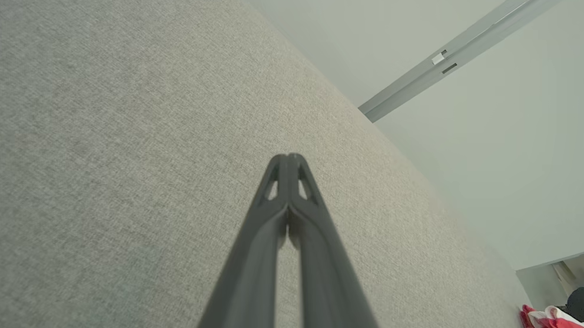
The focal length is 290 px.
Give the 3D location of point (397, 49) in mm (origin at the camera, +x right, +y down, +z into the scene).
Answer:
(253, -276, 678)

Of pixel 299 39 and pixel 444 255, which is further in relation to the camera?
pixel 299 39

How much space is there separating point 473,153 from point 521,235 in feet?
1.455

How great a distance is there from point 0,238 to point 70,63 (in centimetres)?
10.4

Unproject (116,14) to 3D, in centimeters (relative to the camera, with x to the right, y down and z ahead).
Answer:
(-13.0, -11.1, 19.8)

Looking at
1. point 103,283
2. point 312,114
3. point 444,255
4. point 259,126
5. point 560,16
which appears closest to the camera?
point 103,283

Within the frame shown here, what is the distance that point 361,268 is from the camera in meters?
0.248

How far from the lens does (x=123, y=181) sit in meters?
0.150

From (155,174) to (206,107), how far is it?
72 mm

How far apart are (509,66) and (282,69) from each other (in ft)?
2.091

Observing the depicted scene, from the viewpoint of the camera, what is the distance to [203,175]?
184 mm

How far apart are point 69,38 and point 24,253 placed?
130 mm

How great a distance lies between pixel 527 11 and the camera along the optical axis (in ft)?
1.929

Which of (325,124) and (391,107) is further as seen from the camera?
(391,107)

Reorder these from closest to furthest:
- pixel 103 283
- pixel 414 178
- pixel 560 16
pixel 103 283, pixel 414 178, pixel 560 16

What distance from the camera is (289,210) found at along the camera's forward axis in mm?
78

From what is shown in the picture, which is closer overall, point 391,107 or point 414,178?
point 414,178

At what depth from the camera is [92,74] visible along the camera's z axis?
0.164 m

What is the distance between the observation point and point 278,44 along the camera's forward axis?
36.4 cm

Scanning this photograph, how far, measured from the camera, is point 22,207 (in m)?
0.117

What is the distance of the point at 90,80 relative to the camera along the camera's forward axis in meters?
0.161

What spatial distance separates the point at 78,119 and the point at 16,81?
3.4 centimetres

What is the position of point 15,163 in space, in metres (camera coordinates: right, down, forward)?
(-0.125, 0.000, 0.121)
